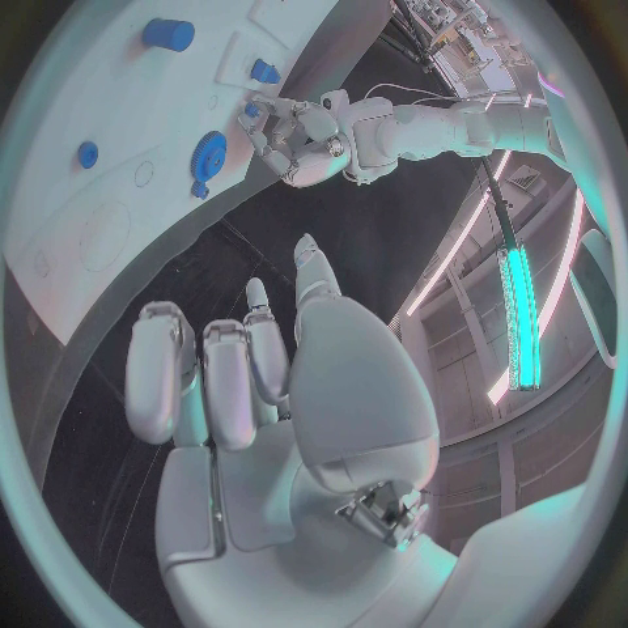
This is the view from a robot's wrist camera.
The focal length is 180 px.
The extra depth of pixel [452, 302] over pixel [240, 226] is 1190 millimeters.
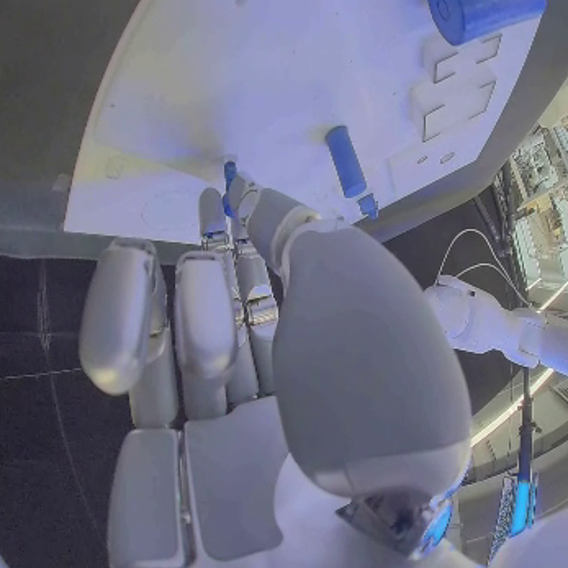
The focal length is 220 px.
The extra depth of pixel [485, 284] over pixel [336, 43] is 498 millimeters.
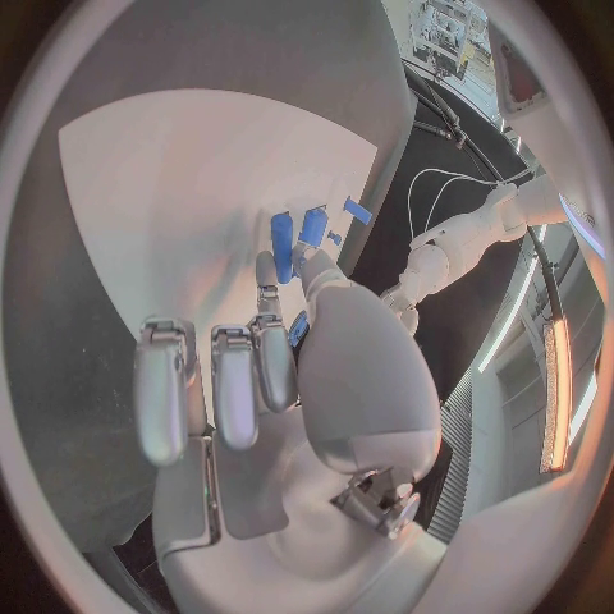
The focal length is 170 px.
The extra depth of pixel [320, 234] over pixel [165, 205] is 102 millimeters.
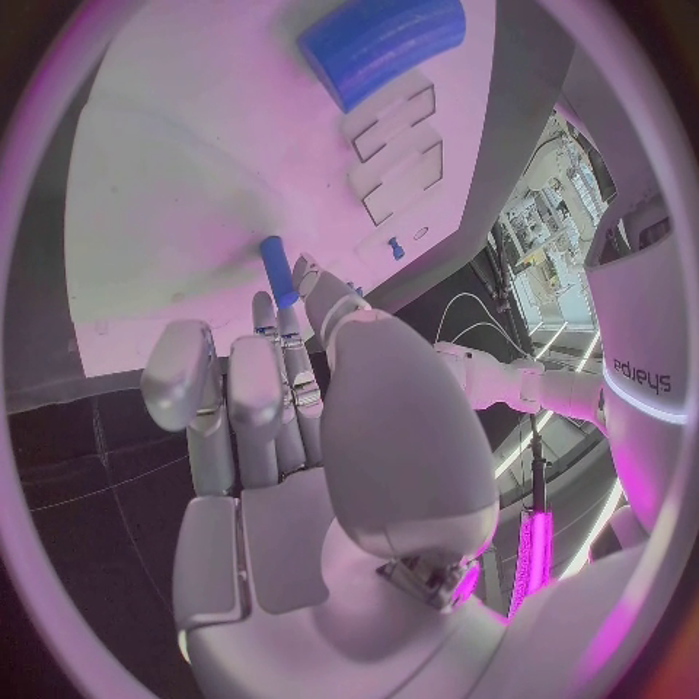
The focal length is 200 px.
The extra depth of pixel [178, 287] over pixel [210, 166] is 48 millimeters.
